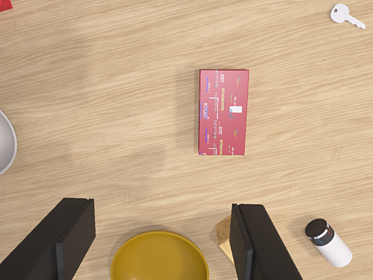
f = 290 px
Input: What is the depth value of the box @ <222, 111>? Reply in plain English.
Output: Relative to the camera, the box @ <222, 111> sits at a depth of 13.7 inches.
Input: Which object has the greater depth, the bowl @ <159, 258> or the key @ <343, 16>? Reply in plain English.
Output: In this photo, of the bowl @ <159, 258> and the key @ <343, 16>, the more distant one is the bowl.
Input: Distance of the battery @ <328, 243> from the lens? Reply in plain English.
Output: The z-distance from the camera to the battery @ <328, 243> is 15.2 inches.
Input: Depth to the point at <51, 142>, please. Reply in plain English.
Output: The point at <51, 142> is at a depth of 15.4 inches.
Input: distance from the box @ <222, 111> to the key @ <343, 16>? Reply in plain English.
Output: The 3D distance between the box @ <222, 111> and the key @ <343, 16> comes to 7.0 inches.
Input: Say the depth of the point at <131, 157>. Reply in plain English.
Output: The point at <131, 157> sits 15.5 inches from the camera.
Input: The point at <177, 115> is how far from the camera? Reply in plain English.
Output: The point at <177, 115> has a depth from the camera of 14.9 inches.
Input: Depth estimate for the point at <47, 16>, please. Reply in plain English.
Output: Measured from the camera, the point at <47, 16> is 13.8 inches away.
